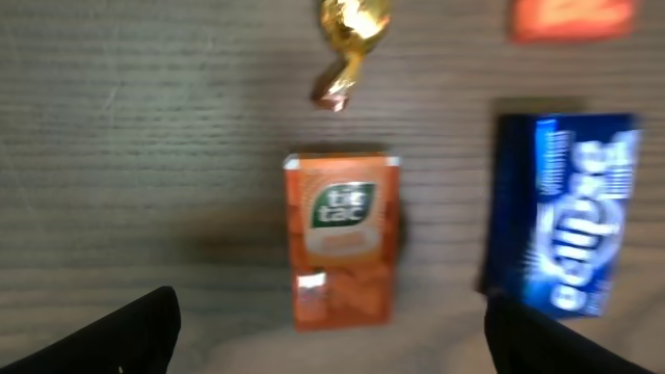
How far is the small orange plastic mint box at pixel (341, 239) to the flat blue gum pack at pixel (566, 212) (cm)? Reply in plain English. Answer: Straight line: 7.4 cm.
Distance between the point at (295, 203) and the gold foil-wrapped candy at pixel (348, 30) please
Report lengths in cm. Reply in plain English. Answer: Approximately 5.4 cm.
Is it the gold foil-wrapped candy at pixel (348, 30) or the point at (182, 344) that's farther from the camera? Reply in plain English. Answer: The point at (182, 344) is further.
